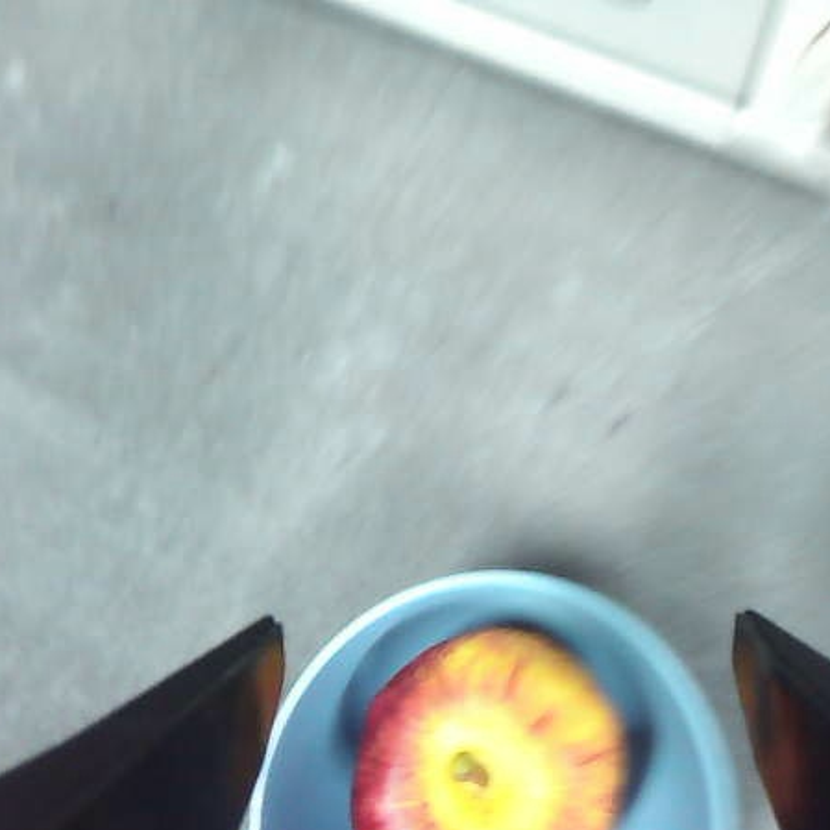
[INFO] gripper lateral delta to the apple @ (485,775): 6 millimetres left
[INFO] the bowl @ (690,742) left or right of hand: right
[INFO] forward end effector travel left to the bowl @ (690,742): 72 millimetres
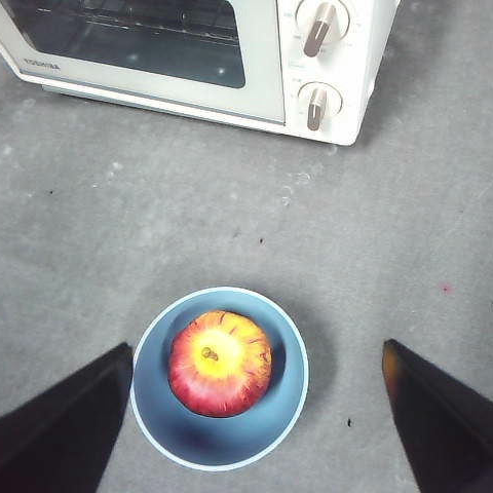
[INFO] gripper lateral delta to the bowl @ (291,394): 23 millimetres right
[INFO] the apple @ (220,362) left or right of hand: left
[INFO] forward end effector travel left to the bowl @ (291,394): 160 millimetres
